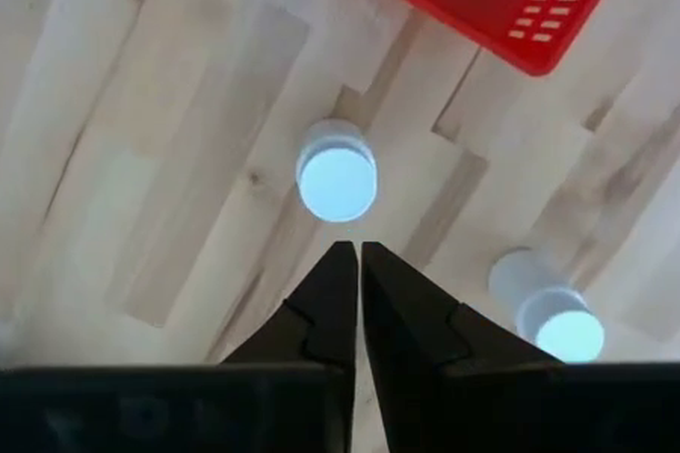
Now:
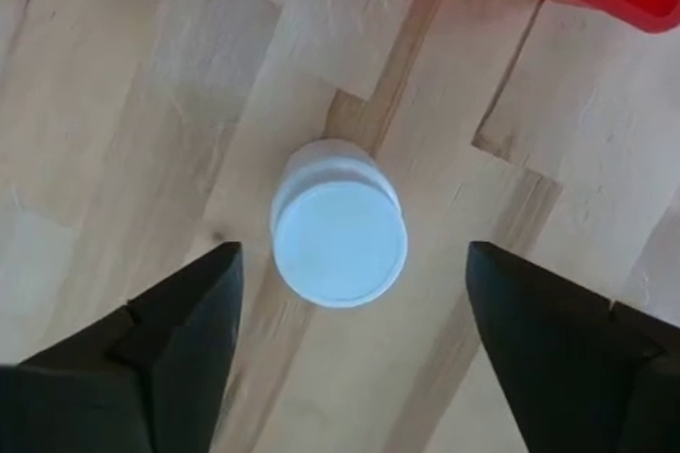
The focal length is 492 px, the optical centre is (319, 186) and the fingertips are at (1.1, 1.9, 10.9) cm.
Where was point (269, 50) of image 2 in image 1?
[300, 54]
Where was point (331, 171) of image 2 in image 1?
[335, 141]
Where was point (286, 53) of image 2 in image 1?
[312, 58]
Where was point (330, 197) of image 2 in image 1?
[335, 157]
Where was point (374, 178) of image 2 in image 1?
[361, 148]
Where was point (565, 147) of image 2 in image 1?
[493, 137]
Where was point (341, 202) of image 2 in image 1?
[341, 161]
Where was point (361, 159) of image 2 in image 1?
[355, 134]
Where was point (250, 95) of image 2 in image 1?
[285, 84]
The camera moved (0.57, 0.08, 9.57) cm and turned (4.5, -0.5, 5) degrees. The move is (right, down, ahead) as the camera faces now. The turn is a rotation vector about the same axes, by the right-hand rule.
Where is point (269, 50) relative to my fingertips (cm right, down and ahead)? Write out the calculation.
Same point in image 1: (300, 54)
Lens distortion: small
Corrected for the turn = (300, 54) rotated by (-4.5, 0.5, -5) degrees = (295, 97)
Parallax in y = 97 - 50 = 47 px
Pixels from centre = 97 - 186 = -89 px
Depth = (focal length · move down - pixels from centre · move ahead) / parallax = (492 · 0.08 - (-89) · 9.57) / 47 = (39.36 - (-851.73)) / 47 = 891.09 / 47 = 19.0 cm
Right of the camera = (x - centre x) · depth / focal length = (269 - 319) · 19.0 / 492 = -1.9 cm
Down from the camera = (y - centre y) · depth / focal length = (50 - 186) · 19.0 / 492 = -5.3 cm
Offset = (right, down, depth) - fingertips = (-1.9, -5.3, 19.0) - (1.1, 1.9, 10.9) = (-3.0, -7.2, 8.1) cm
Between the fingers? no
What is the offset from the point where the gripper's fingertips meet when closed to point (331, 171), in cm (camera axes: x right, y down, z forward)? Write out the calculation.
Same point in image 1: (335, 141)
Lens distortion: small
Corrected for the turn = (335, 141) rotated by (-4.5, 0.5, -5) degrees = (337, 178)
Parallax in y = 178 - 171 = 7 px, too small to triangulate
Depth ≈ 14.1 cm
Right of the camera = (x - centre x) · depth / focal length = (331 - 319) · 14.1 / 492 = 0.3 cm
Down from the camera = (y - centre y) · depth / focal length = (171 - 186) · 14.1 / 492 = -0.4 cm
Offset = (right, down, depth) - fingertips = (0.3, -0.4, 14.1) - (1.1, 1.9, 10.9) = (-0.8, -2.3, 3.2) cm
Between the fingers? no
